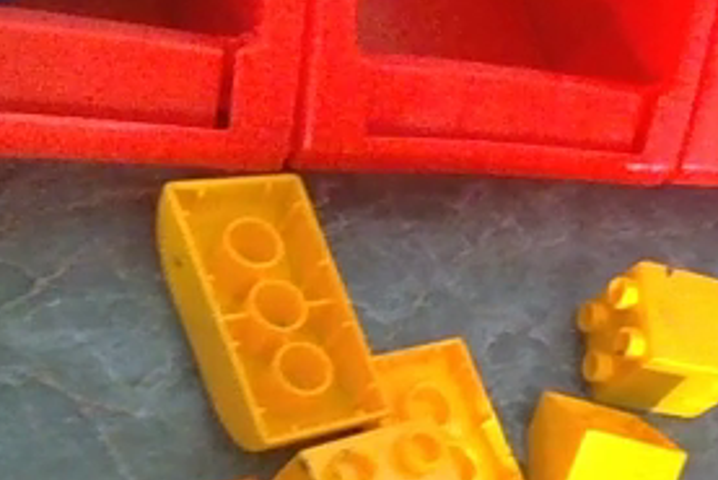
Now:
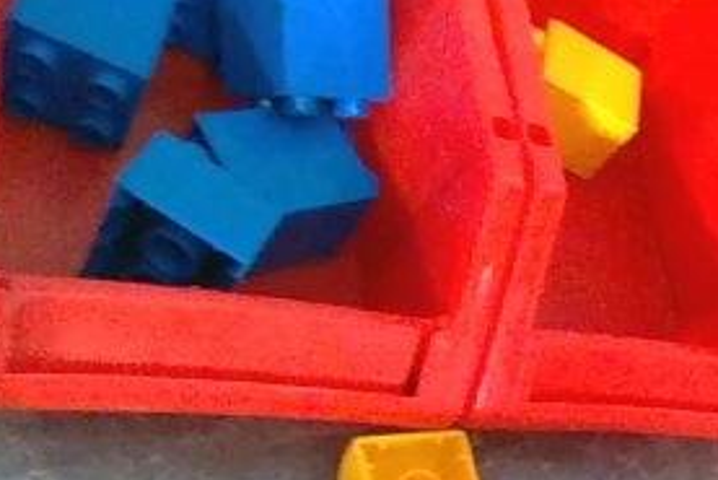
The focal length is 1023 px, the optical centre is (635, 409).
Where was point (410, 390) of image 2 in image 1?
[221, 122]
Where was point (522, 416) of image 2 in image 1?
[361, 153]
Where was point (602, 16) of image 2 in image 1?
out of view
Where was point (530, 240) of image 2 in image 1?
out of view
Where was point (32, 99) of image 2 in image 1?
out of view
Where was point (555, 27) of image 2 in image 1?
out of view
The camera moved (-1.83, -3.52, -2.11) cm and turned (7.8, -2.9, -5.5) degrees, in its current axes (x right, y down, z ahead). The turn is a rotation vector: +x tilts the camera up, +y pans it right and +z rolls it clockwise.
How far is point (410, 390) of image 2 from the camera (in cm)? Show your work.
In image 1: (221, 122)
Lens distortion: small
Corrected for the turn = (221, 122) rotated by (-7.8, 2.9, 5.5) degrees = (313, 237)
Parallax in y = 237 - 390 = -153 px
Pixels from centre = 237 - 409 = -172 px
Depth = (focal length * move down - pixels from centre * move ahead) / parallax = (1023 * (-3.52) - (-172) * (-2.11)) / (-153) = (-3600.96 - 362.92) / (-153) = -3963.88 / (-153) = 25.9 cm
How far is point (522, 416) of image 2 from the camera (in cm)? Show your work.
In image 1: (361, 153)
Lens distortion: small
Corrected for the turn = (361, 153) rotated by (-7.8, 2.9, 5.5) degrees = (440, 277)
Parallax in y = 277 - 416 = -139 px
Pixels from centre = 277 - 409 = -132 px
Depth = (focal length * move down - pixels from centre * move ahead) / parallax = (1023 * (-3.52) - (-132) * (-2.11)) / (-139) = (-3600.96 - 278.52) / (-139) = -3879.48 / (-139) = 27.9 cm
